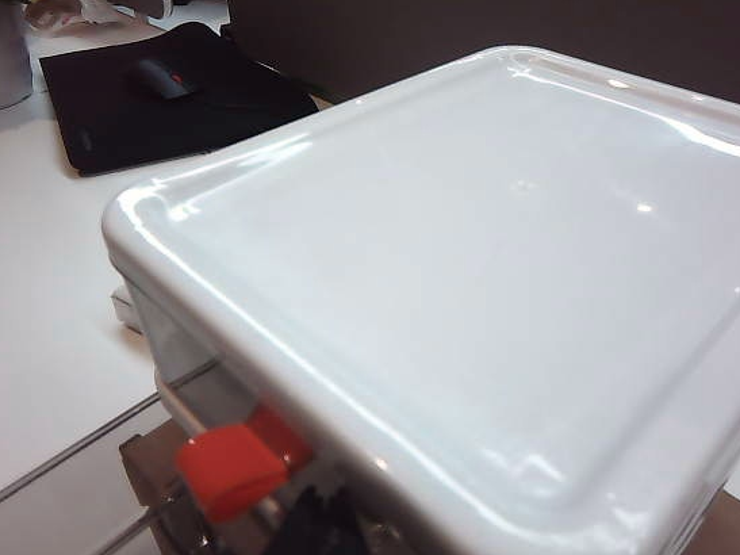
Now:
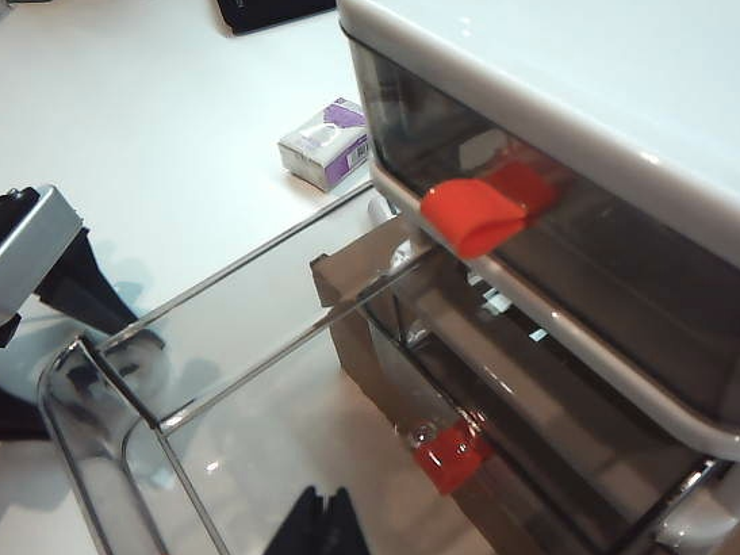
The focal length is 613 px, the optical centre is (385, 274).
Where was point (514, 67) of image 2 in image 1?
[262, 328]
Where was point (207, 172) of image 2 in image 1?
[29, 325]
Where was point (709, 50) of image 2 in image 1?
[449, 318]
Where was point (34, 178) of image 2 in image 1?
out of view
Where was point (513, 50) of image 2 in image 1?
[266, 307]
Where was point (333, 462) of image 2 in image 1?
out of view
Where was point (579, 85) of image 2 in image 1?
[321, 356]
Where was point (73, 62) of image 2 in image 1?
out of view
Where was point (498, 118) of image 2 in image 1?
[247, 379]
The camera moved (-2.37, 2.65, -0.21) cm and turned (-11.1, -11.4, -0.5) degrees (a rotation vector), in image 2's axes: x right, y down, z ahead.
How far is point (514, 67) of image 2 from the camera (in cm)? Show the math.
In image 1: (262, 328)
Lens distortion: small
Without the rotation = (262, 328) rotated by (11.1, 11.4, 0.5) degrees = (386, 208)
Parallax in y = 208 - 67 = 141 px
Pixels from centre = 208 - 274 = -66 px
Depth = (focal length × move down - pixels from centre × move ahead) / parallax = (613 × 2.65 - (-66) × (-0.21)) / 141 = (1624.45 - 13.86) / 141 = 1610.59 / 141 = 11.4 cm
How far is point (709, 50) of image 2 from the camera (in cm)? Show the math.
In image 1: (449, 318)
Lens distortion: small
Without the rotation = (449, 318) rotated by (11.1, 11.4, 0.5) degrees = (578, 199)
Parallax in y = 199 - 50 = 149 px
Pixels from centre = 199 - 274 = -75 px
Depth = (focal length × move down - pixels from centre × move ahead) / parallax = (613 × 2.65 - (-75) × (-0.21)) / 149 = (1624.45 - 15.75) / 149 = 1608.7 / 149 = 10.8 cm
